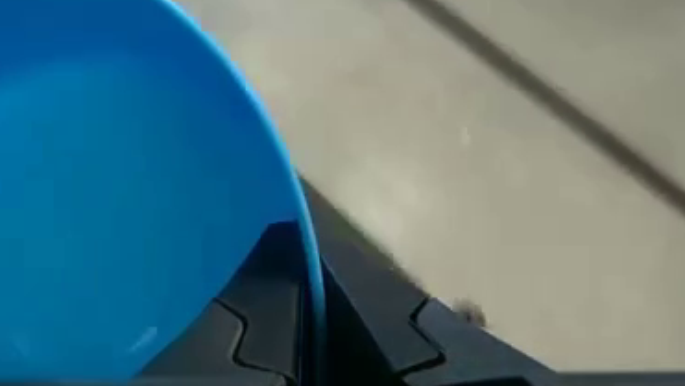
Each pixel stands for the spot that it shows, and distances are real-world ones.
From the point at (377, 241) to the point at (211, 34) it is 66 cm.
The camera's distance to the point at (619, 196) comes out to 158 cm.
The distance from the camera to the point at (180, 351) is 6 cm.
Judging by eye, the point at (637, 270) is 150 cm from the camera.
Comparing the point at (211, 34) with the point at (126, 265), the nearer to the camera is the point at (126, 265).
